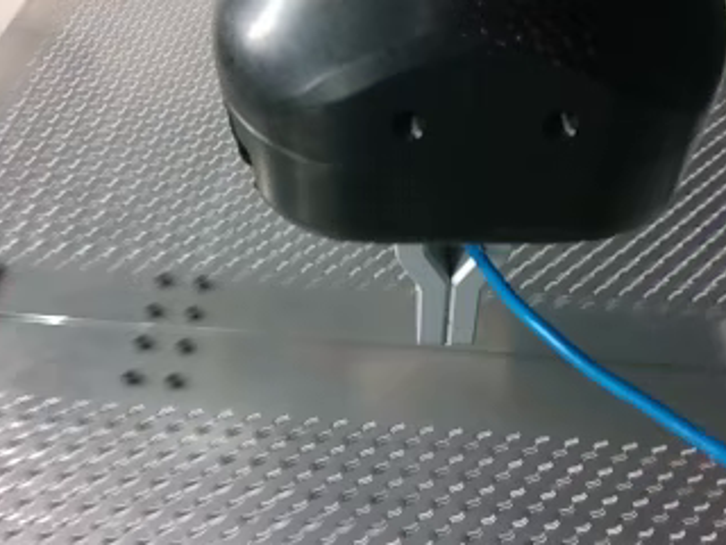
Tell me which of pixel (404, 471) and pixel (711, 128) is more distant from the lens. I'd go with pixel (711, 128).
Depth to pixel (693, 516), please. Its depth is about 43.1 centimetres.
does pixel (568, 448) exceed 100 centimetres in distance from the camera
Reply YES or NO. NO
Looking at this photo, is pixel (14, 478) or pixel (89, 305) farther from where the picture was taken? The farther one is pixel (89, 305).
